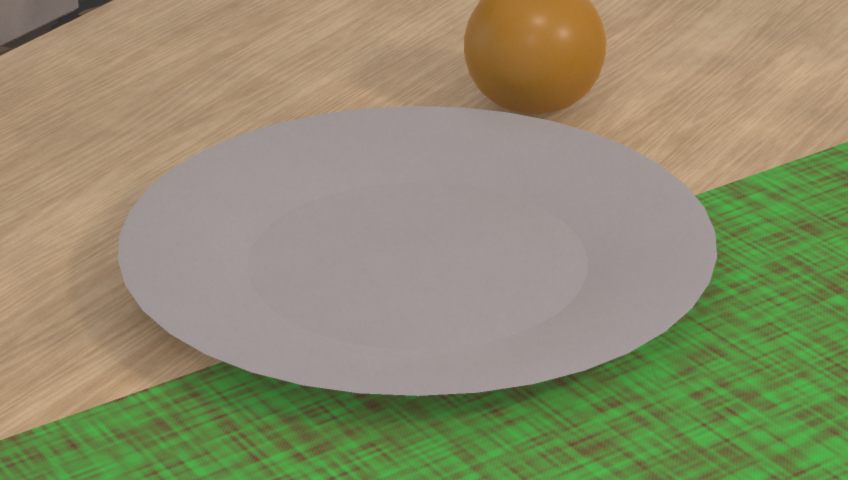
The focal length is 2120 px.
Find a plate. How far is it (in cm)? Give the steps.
Pixel: (417, 250)
Edge pixels: (118, 251), (716, 251)
Apparent size = 716 - 118 = 598 px
Actual size ~ 24.5 cm
Depth = focal length * actual size / apparent size = 2120 * 24.5 / 598 = 86.9 cm
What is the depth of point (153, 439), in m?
0.779
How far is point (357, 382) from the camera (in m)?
0.784
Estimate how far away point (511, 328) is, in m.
0.840
